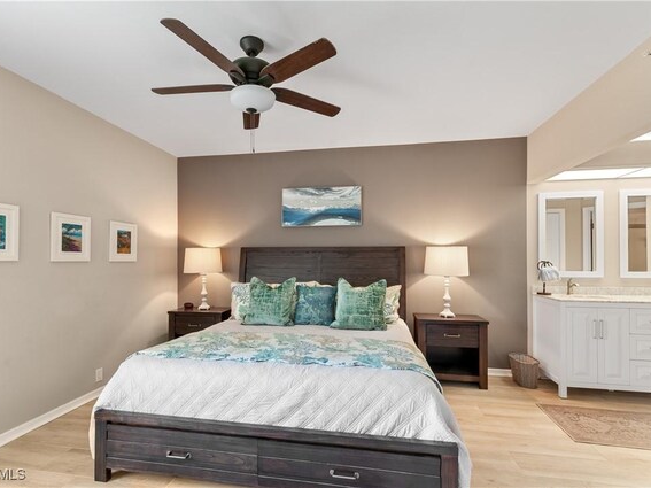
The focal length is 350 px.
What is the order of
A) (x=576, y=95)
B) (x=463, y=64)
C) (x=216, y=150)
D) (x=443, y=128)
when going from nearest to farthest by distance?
(x=463, y=64), (x=576, y=95), (x=443, y=128), (x=216, y=150)

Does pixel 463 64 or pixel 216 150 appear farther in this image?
pixel 216 150

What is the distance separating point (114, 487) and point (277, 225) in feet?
9.84

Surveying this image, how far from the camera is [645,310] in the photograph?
324 cm

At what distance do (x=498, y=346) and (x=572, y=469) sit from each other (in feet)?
5.93

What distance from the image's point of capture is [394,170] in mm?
4216

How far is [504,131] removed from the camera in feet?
12.5

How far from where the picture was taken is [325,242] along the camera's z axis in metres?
4.32

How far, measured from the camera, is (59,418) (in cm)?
280

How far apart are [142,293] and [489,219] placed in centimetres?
407

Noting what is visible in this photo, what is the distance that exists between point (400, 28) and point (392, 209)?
233cm

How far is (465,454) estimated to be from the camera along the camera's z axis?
5.85ft

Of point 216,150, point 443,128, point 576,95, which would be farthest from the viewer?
point 216,150

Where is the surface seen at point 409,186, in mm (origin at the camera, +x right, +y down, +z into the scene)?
(996, -686, 4183)

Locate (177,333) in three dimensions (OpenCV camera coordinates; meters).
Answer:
(-1.72, 1.04, 3.98)

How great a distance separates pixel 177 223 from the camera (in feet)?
15.1

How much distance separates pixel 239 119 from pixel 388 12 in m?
1.91

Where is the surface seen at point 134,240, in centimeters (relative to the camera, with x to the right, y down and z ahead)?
(-210, -4, 375)

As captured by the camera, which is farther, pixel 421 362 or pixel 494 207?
pixel 494 207

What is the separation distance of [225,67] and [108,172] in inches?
86.2

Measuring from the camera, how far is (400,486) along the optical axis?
1809mm

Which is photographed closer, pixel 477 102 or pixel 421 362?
pixel 421 362

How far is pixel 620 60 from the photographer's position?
8.00 ft
